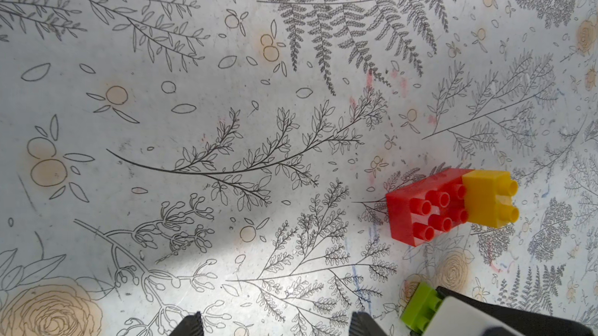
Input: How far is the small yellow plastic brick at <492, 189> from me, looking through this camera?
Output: Roughly 15.4 cm.
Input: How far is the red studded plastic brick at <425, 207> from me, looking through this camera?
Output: Roughly 15.7 cm.
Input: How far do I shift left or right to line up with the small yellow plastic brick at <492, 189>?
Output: Looks like 13.4 cm to the right.
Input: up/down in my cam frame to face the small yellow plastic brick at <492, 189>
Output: Go up to aim at the small yellow plastic brick at <492, 189>.
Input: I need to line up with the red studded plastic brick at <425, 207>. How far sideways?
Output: 9.5 cm to the right, approximately.
